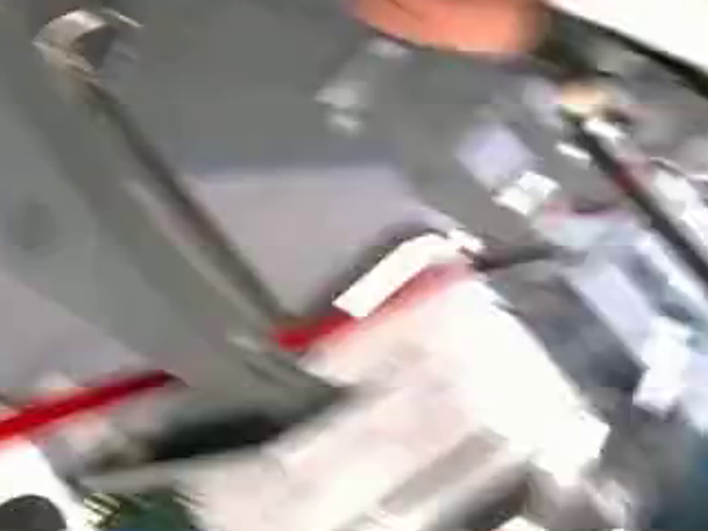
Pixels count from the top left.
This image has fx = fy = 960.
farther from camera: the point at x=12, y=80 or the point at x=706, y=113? the point at x=706, y=113
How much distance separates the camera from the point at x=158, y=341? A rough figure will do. 142 cm
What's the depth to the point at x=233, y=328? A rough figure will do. 147 cm
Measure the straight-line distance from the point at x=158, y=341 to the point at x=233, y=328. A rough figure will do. 12 cm
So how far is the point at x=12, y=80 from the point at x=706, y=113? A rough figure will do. 123 cm
